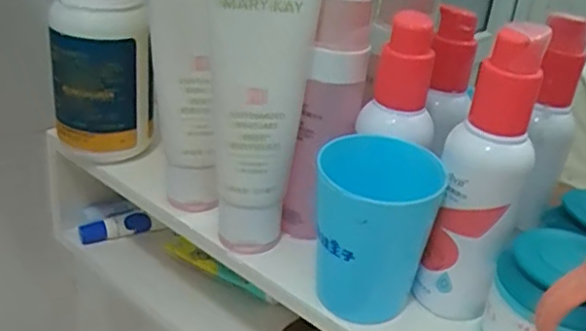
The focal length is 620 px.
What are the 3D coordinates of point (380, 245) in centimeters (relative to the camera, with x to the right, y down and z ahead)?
(4.2, 3.8, 29.6)

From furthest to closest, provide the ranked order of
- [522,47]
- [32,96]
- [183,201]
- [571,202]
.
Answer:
[32,96]
[183,201]
[571,202]
[522,47]

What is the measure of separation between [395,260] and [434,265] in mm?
26

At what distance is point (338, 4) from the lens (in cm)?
32.4

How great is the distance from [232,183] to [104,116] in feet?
0.433

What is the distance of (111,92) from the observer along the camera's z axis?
409mm

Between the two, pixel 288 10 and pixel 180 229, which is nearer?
pixel 288 10

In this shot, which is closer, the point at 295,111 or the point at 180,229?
the point at 295,111

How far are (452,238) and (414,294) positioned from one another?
0.045 meters

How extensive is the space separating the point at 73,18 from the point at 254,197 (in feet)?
0.602

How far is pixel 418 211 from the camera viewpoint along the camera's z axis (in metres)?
0.286

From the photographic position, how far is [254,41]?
0.313 m

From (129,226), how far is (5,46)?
18.0cm

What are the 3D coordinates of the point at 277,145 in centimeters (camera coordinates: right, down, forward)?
(-0.8, -1.1, 33.6)

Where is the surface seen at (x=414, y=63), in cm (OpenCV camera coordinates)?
(6.4, -5.3, 32.3)

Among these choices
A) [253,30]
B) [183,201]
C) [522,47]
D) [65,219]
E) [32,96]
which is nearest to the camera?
[522,47]

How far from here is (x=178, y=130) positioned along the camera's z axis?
1.238ft

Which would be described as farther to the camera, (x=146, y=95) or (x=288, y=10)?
(x=146, y=95)

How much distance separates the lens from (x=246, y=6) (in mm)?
309

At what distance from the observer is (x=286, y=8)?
0.313 metres

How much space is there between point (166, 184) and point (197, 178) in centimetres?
2.0

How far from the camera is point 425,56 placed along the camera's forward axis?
324mm

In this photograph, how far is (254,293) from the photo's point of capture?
1.497 ft
